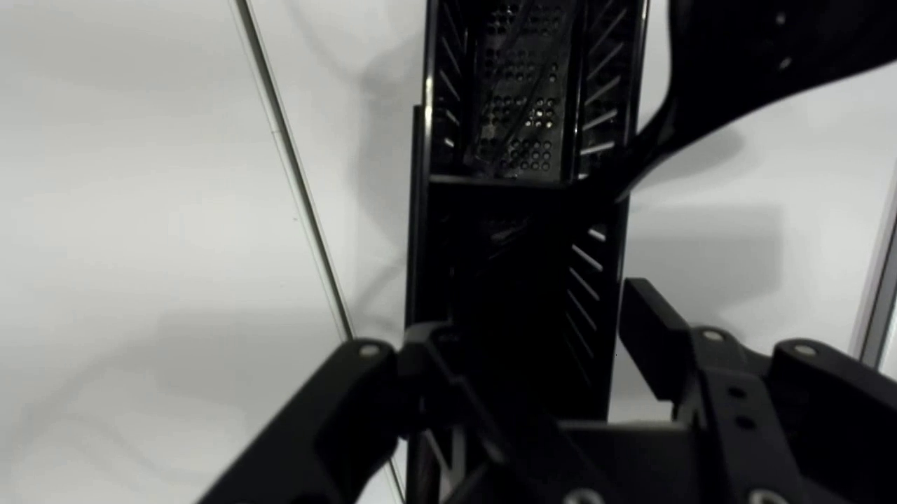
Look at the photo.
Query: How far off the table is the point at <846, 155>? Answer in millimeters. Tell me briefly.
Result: It's 0 millimeters up.
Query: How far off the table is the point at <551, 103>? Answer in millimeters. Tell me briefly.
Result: Its height is 17 millimeters.
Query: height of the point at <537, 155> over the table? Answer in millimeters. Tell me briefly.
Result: It's 17 millimeters up.
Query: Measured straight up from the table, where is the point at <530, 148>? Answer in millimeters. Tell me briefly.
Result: It's 18 millimeters up.
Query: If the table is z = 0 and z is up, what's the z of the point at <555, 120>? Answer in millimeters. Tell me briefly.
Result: Its height is 19 millimeters.
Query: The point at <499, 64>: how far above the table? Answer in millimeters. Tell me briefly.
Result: Its height is 16 millimeters.
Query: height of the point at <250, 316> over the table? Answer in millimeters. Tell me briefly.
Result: It's 0 millimeters up.
